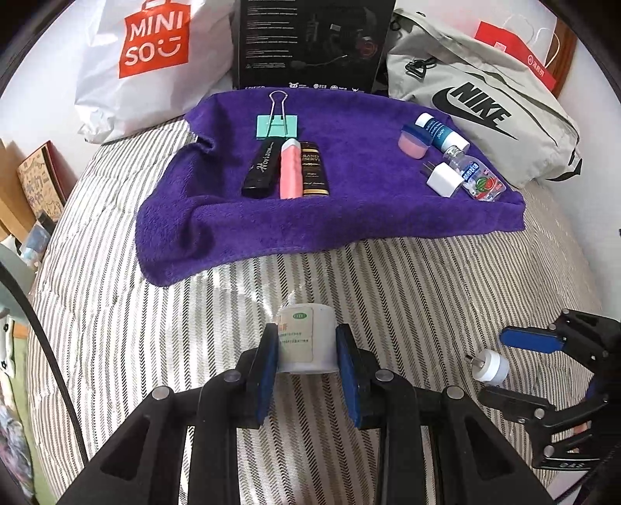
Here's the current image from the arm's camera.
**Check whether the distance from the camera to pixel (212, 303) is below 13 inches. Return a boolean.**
True

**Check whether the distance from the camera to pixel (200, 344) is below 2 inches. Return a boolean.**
False

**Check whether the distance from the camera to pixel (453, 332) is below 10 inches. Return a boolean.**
True

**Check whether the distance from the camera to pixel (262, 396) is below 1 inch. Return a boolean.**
False

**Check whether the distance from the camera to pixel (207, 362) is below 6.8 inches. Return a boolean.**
True

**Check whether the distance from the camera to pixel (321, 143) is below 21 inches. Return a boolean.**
True

